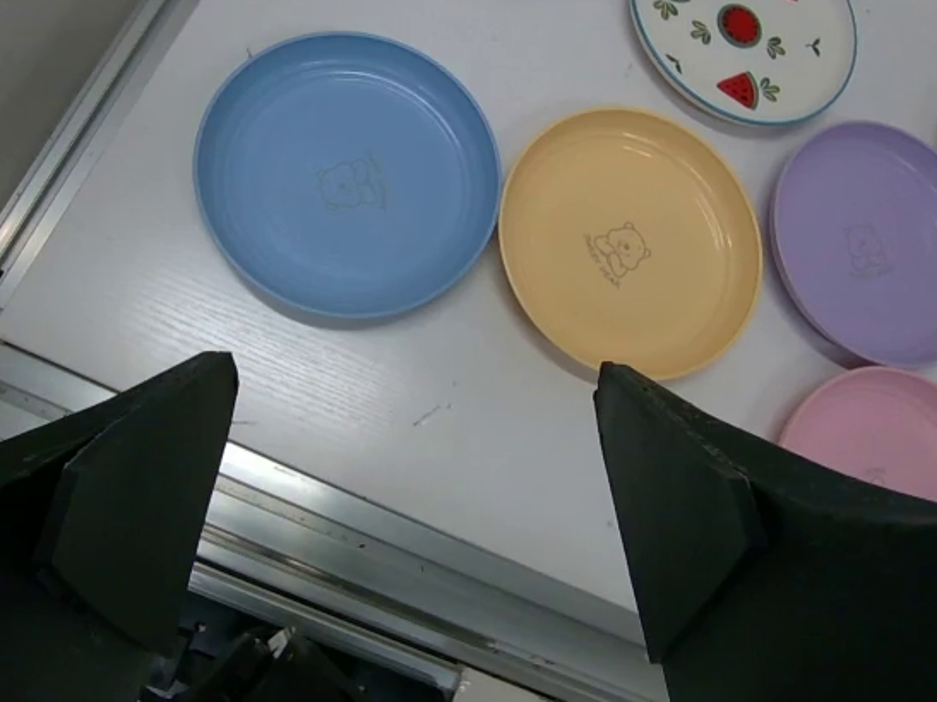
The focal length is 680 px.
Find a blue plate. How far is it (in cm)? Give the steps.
Position in the image: (348, 178)
Endpoints: (196, 156), (499, 194)
Size in pixels = √((499 − 196)² + (194 − 156)²) = 305 px
Physical size ≈ 19.6 cm
Distance from the camera = focal length × physical size ÷ size in pixels = 680 × 19.6 ÷ 305 = 43.7 cm
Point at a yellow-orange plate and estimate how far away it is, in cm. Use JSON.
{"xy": [631, 243], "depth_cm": 48.6}
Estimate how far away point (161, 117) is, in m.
0.44
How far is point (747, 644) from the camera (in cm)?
7.6
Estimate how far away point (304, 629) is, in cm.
39.6
